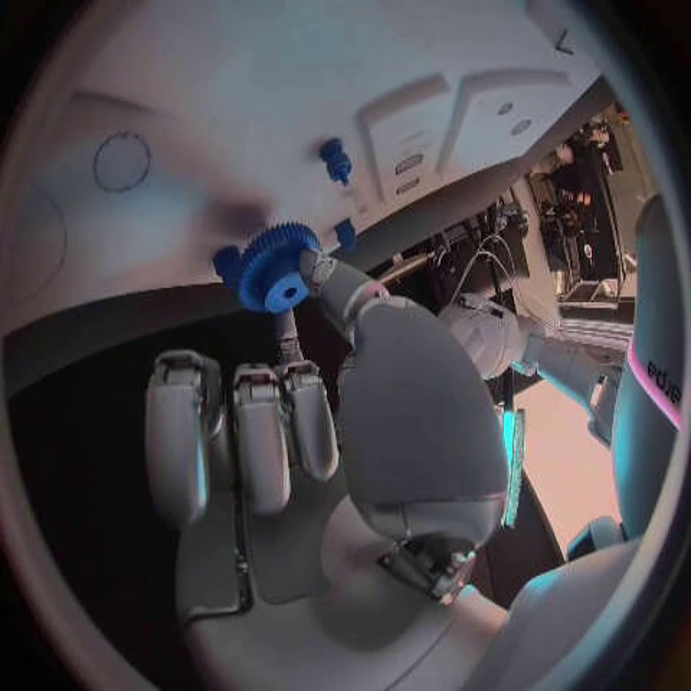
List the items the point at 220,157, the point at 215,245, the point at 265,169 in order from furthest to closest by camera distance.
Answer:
the point at 215,245, the point at 265,169, the point at 220,157

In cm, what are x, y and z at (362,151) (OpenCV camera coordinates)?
(1.4, -9.7, 9.9)

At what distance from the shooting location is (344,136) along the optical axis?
0.083 m

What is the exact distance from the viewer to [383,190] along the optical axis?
153 mm

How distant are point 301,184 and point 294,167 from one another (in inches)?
0.68

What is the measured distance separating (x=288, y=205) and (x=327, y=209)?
0.142 ft

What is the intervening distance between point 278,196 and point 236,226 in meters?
0.033

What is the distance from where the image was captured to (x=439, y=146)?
0.107 metres

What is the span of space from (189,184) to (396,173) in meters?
0.143

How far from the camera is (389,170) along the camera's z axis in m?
0.122

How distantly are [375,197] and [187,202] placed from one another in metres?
0.158

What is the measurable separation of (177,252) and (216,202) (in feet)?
0.134

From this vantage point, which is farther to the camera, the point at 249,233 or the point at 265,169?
the point at 249,233

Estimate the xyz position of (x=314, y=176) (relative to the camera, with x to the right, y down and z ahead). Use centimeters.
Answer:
(-1.6, -8.6, 10.6)

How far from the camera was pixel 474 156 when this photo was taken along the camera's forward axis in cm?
12.9

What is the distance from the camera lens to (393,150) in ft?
0.327

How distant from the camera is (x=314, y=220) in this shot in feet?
0.530

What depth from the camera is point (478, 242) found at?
56.8 cm

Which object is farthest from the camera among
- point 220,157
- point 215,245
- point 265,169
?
point 215,245

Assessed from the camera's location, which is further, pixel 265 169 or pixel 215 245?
pixel 215 245

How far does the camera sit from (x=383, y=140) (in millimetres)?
88

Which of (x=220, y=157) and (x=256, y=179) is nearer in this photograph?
(x=220, y=157)

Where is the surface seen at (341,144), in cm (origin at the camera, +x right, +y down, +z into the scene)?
(0.1, -9.2, 8.9)
